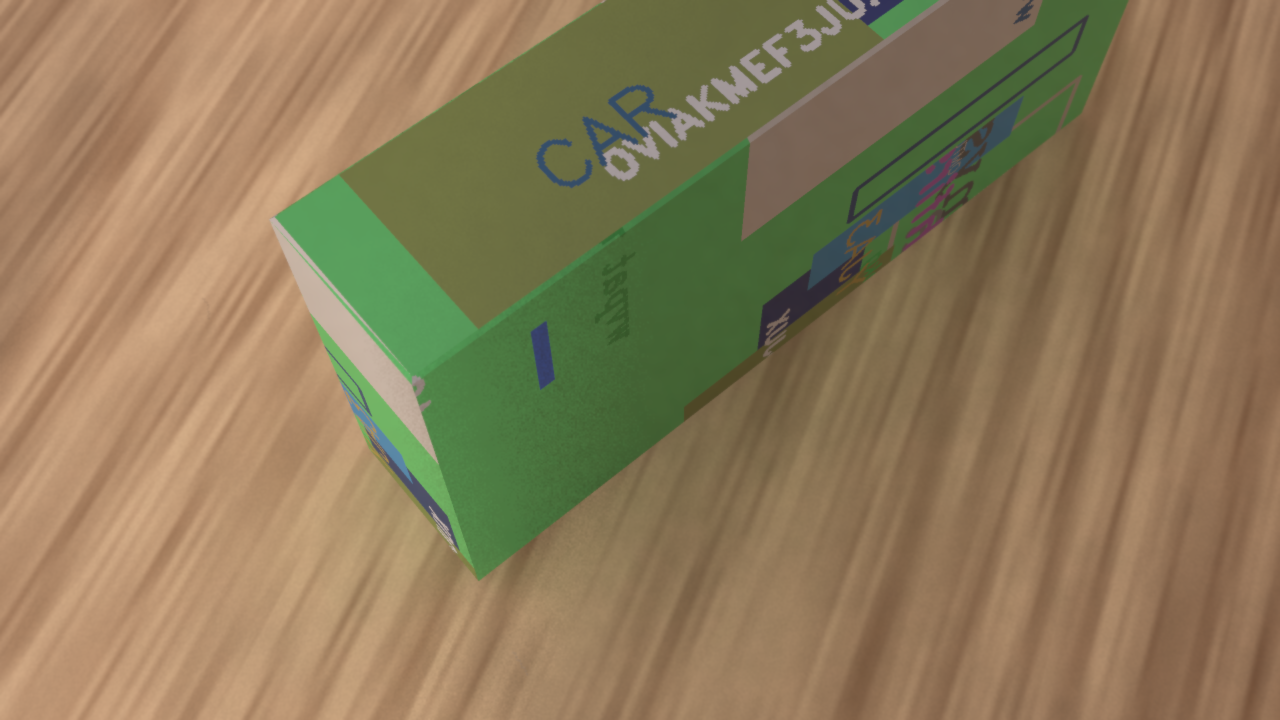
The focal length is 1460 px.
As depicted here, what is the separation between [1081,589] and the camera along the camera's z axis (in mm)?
313

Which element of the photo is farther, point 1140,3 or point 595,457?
point 1140,3

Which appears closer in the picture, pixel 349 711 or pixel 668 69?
pixel 668 69

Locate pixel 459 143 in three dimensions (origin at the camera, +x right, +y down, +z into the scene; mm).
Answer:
(-31, -37, 251)

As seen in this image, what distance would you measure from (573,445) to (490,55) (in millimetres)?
132

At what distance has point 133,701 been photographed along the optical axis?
30.5 cm

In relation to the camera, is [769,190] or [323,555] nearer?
[769,190]

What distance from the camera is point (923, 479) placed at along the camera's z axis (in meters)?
0.33

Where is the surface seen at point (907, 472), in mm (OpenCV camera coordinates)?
(60, 25, 326)

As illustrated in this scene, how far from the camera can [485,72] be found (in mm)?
380

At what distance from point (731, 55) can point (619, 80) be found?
21 mm

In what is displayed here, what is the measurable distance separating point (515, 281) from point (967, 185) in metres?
0.15

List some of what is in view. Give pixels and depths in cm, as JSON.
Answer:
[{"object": "box", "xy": [652, 225], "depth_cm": 24.9}]

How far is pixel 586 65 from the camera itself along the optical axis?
25.9 centimetres

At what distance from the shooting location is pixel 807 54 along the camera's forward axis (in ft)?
0.85

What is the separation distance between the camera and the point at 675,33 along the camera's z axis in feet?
0.86

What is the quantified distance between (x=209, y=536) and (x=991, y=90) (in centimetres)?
19.6

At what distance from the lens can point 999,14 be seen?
0.29m
